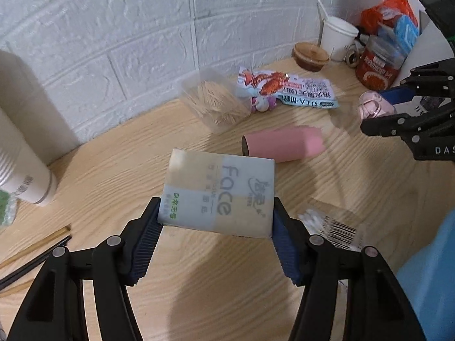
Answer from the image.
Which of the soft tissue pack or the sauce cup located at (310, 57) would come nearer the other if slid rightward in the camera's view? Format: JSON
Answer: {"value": "the soft tissue pack"}
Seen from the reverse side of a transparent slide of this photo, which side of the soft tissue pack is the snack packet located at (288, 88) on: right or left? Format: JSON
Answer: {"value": "left"}
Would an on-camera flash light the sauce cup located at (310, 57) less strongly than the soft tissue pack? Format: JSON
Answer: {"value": "yes"}
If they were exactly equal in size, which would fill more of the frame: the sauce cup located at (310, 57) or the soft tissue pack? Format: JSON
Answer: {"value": "the soft tissue pack"}
